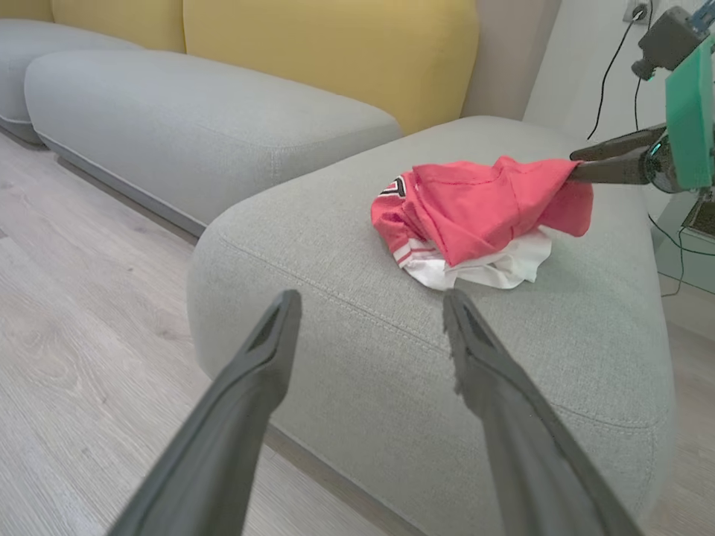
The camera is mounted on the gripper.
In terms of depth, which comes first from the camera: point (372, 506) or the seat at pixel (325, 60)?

Point (372, 506).

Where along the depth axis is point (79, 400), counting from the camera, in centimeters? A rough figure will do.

Approximately 60 cm.

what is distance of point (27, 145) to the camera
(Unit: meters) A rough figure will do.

Approximately 1.37 m.

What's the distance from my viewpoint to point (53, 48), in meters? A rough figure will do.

Approximately 1.23 m.

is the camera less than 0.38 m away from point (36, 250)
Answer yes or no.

No.

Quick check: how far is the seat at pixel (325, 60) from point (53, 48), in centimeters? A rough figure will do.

Approximately 93 cm.

